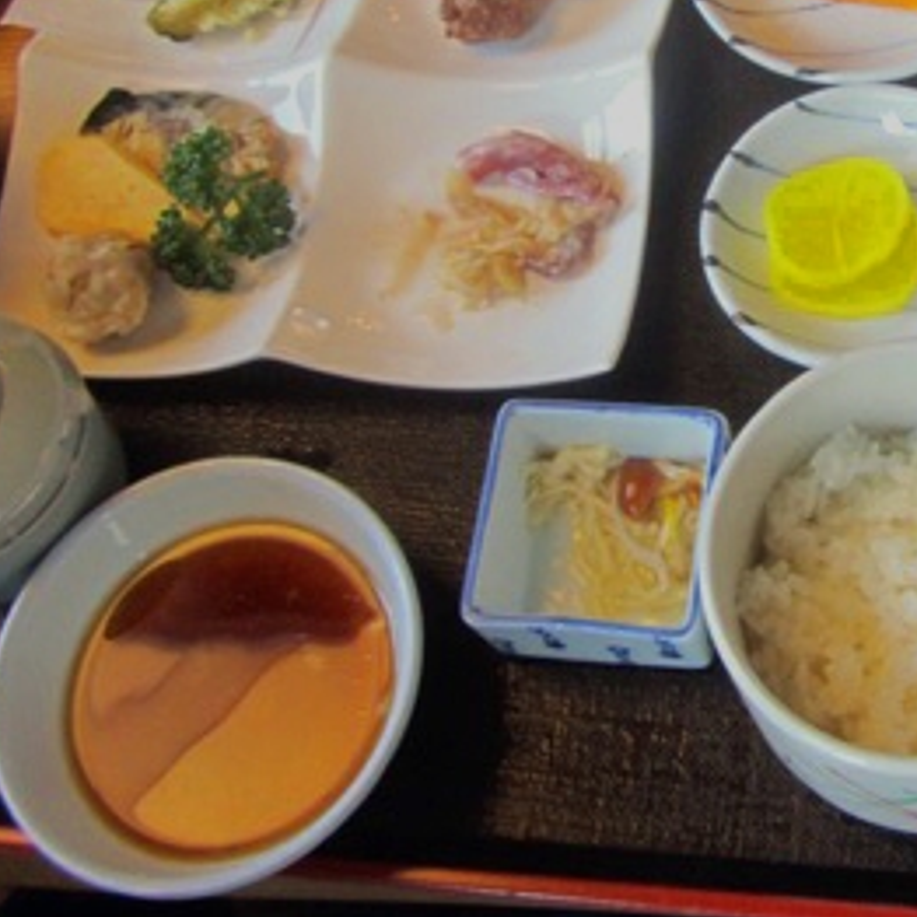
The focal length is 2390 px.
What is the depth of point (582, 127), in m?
0.742
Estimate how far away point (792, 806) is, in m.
0.616
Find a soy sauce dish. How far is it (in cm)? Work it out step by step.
Position in the image: (204, 677)
Endpoints: (43, 852), (365, 505)
Size in pixels = √((365 − 43)² + (852 − 505)²) = 473 px
Actual size ≈ 12.6 cm
Depth = focal length × actual size / size in pixels = 2390 × 12.6 / 473 = 63.7 cm
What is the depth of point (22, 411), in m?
0.636
